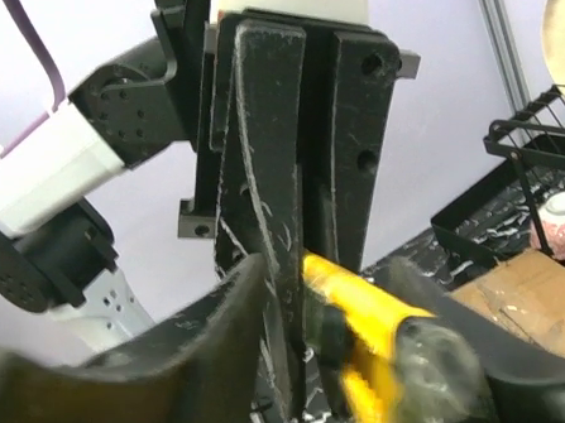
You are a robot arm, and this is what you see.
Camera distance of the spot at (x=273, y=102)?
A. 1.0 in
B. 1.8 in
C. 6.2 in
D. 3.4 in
C
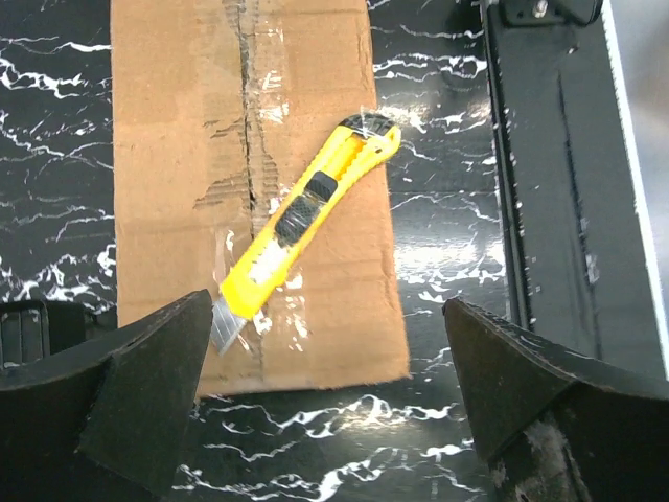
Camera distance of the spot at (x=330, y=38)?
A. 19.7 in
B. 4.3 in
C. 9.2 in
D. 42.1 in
C
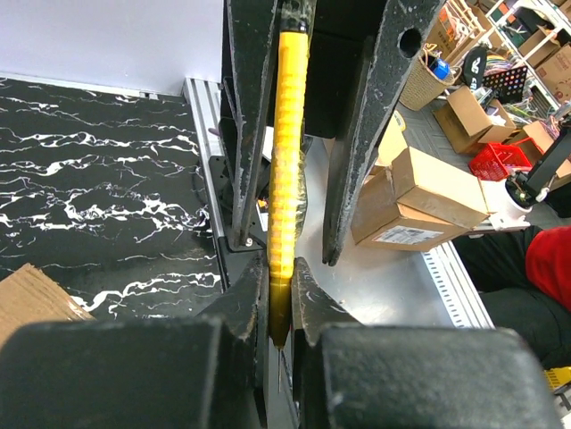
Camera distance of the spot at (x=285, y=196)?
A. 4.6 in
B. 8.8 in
A
